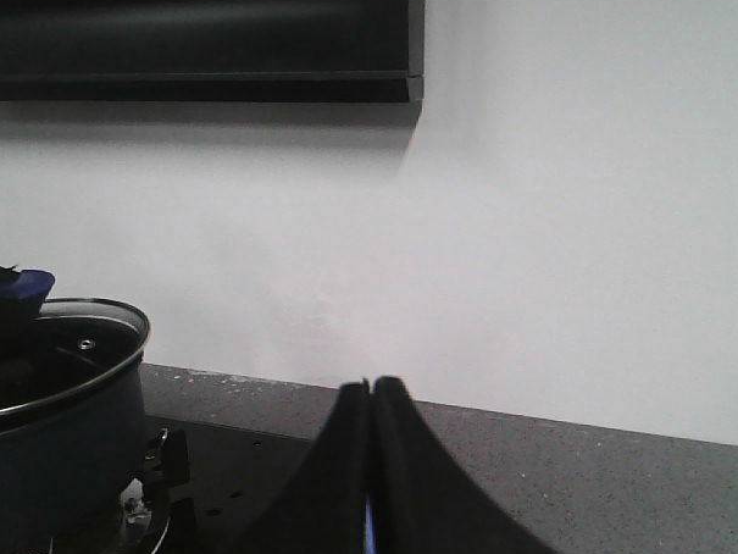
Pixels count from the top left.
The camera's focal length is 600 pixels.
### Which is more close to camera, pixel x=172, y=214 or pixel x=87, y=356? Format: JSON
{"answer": "pixel x=87, y=356"}

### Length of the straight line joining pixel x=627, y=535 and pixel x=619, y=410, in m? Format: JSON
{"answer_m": 0.141}

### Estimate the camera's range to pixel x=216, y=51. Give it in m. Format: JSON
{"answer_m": 0.489}

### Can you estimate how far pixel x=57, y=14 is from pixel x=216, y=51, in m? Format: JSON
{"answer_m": 0.157}

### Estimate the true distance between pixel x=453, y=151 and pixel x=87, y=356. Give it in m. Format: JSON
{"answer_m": 0.327}

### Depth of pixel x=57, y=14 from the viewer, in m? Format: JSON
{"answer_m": 0.523}

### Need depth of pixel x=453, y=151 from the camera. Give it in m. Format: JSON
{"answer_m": 0.516}

